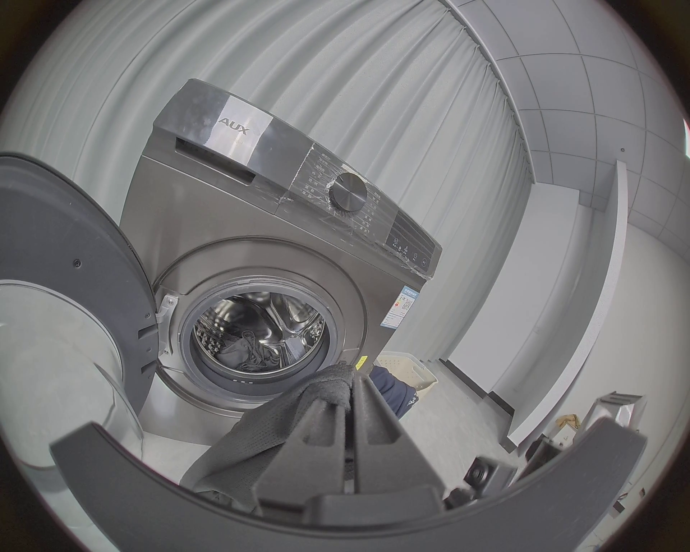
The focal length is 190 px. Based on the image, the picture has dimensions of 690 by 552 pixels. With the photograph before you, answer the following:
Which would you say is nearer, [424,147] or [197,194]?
[197,194]

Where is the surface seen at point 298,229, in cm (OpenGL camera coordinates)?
(-6.8, 6.8, -26.8)

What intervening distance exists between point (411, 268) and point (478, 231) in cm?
148.0

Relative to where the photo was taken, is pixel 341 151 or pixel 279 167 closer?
pixel 279 167

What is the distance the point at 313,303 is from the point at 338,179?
211 millimetres

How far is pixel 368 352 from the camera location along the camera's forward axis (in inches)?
17.84

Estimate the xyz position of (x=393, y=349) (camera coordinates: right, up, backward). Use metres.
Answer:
(0.414, -0.635, -1.490)

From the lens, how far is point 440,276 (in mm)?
1360

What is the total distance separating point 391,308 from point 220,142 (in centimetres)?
43.4

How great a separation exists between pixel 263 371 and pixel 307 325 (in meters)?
0.27

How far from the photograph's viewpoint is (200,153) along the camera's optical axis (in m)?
0.18

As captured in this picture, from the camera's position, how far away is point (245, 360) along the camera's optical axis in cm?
48.3

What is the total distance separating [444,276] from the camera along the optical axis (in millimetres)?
1383

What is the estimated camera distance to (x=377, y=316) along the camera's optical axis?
1.354 ft

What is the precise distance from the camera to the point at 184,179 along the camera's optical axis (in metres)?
0.18

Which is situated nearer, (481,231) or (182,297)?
(182,297)

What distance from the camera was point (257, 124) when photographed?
189 millimetres
